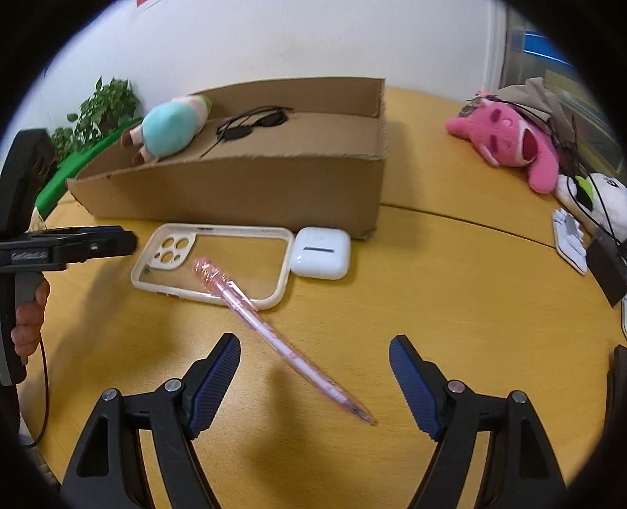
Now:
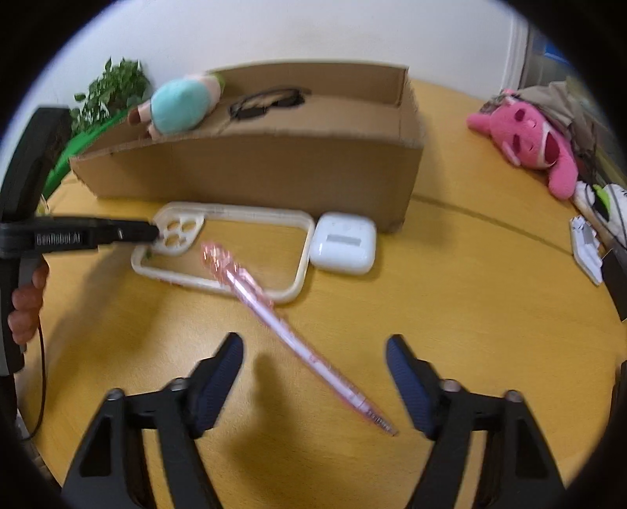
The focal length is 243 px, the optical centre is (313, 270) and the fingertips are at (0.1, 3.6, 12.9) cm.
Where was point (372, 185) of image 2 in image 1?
[342, 198]
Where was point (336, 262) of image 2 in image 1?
[313, 270]
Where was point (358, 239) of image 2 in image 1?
[332, 249]
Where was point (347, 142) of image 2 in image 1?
[317, 162]
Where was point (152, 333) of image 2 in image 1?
[152, 342]
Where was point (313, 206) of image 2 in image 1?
[292, 220]
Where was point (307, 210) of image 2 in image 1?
[287, 226]
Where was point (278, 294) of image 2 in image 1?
[262, 300]
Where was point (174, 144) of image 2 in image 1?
[165, 168]
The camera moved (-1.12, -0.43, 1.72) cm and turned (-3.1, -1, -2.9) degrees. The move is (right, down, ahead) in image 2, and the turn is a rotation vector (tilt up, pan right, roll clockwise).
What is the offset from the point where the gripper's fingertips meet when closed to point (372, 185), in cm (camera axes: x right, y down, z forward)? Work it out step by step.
Same point in image 1: (342, 198)
Lens distortion: too large to triangulate
Depth ≈ 14.3 cm
Right of the camera ≈ 3.7 cm
Down from the camera ≈ -5.4 cm
From the fingertips = (right, down, depth) − fingertips = (3.7, -5.4, 14.3) − (0.1, 3.6, 12.9) = (3.6, -9.0, 1.4) cm
Is that point where the fingertips would close? no
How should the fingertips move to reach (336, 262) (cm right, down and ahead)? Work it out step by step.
Same point in image 1: (313, 270)
Lens distortion: small
Corrected for the turn = (313, 270) rotated by (3.1, 1, 2.9) degrees = (318, 257)
Parallax in x = 318 − 336 = -18 px
Pixels from centre = 318 − 313 = 5 px
Depth = (focal length × move right − pixels from centre × move ahead) / parallax = (243 × (-1.12) − 5 × 1.72) / (-18) = (-272.16 − 8.6) / (-18) = -280.76 / (-18) = 15.6 cm
Right of the camera = (x − centre x) × depth / focal length = (336 − 313) × 15.6 / 243 = 1.5 cm
Down from the camera = (y − centre y) × depth / focal length = (262 − 270) × 15.6 / 243 = -0.5 cm
From the fingertips = (right, down, depth) − fingertips = (1.5, -0.5, 15.6) − (0.1, 3.6, 12.9) = (1.4, -4.1, 2.7) cm
Is that point where the fingertips would close? no
